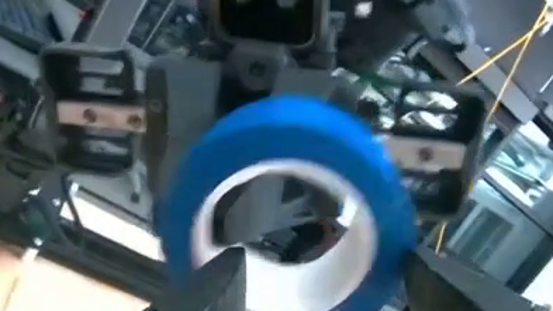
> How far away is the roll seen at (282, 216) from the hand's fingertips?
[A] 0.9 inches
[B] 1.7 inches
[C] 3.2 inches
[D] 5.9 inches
[B] 1.7 inches
